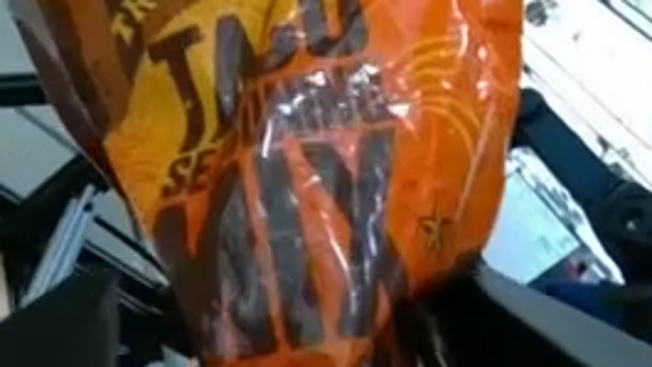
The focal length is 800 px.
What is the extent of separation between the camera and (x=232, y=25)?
0.333 feet

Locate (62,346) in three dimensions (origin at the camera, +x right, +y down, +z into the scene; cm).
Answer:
(-2.6, 1.6, 7.6)

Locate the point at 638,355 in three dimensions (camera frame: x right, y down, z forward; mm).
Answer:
(30, 17, 82)

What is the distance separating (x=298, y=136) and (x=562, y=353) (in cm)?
3.7

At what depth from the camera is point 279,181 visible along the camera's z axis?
95 millimetres

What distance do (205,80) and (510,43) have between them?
0.039 meters

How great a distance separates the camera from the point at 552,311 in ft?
0.308

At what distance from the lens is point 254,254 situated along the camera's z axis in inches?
3.67

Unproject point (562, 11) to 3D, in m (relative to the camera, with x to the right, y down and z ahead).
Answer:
(1.229, -0.917, 4.385)

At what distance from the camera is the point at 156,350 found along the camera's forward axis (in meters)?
0.856

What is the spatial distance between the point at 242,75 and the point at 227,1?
1.0 centimetres

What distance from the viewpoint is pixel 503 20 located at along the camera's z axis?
0.105m

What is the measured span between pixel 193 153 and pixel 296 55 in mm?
18

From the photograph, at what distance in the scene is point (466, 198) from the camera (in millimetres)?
100

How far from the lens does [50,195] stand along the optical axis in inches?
26.64

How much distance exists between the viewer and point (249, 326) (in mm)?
93
